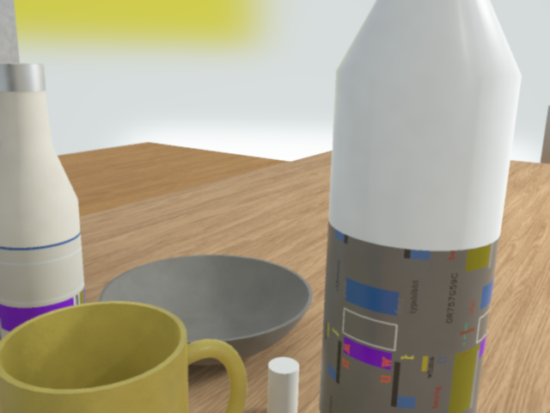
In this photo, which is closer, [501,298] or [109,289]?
[109,289]

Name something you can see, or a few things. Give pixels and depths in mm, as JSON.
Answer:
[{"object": "cylinder", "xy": [283, 385], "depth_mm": 363}]

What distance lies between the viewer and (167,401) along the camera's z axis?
10.01 inches

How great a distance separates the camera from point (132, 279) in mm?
507

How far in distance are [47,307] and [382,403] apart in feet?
0.765

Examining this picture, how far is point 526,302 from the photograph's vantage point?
1.870ft

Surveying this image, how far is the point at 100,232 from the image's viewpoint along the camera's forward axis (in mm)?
763

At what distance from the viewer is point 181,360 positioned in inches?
10.39

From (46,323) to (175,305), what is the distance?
23.0 cm

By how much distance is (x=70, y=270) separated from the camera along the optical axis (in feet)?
1.252

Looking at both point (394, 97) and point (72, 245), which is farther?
point (72, 245)

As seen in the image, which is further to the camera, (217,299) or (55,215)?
(217,299)

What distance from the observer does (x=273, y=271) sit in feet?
1.742

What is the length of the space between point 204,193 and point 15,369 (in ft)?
2.394

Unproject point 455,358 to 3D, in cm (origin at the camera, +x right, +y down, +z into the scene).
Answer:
(8.8, 7.4, 26.8)

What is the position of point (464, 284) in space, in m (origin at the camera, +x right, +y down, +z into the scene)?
(0.089, 0.036, 0.258)

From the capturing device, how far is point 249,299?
52.8 centimetres

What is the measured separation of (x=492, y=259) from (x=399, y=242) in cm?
5.3
